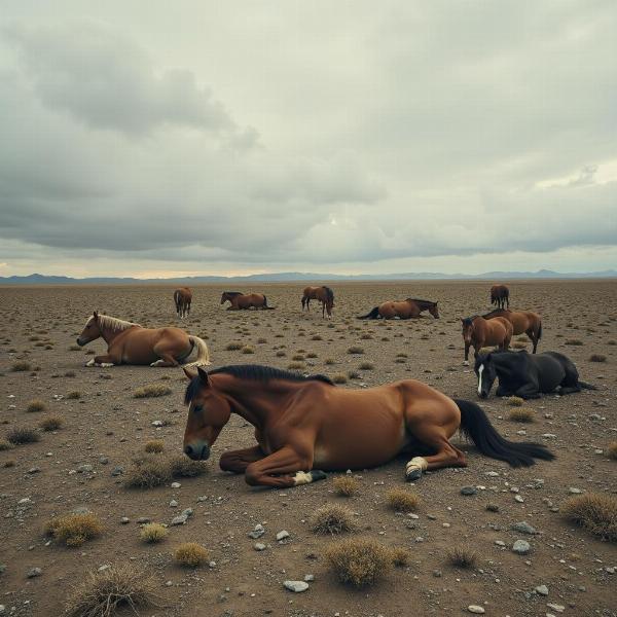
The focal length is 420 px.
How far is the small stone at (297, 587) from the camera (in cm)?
391.6
